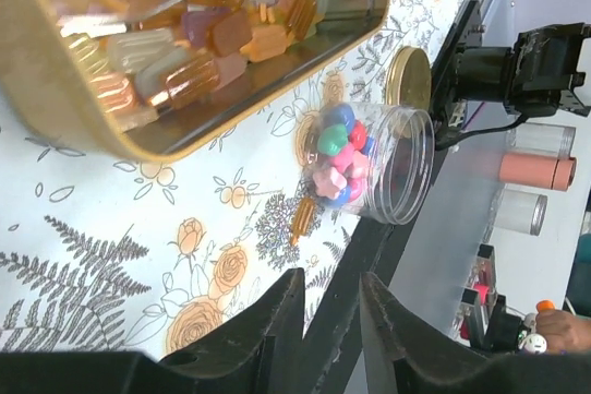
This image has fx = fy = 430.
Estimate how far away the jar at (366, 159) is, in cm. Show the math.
True size ≈ 7.7 cm
Edge pixels: (360, 215), (374, 104)
Size in the image = √((374 - 360)² + (215 - 104)²) = 112 px
Depth = focal length × true size / size in the image = 430 × 7.7 / 112 = 29.6 cm
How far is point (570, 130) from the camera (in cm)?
84.2
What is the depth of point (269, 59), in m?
0.212
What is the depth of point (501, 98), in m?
0.486
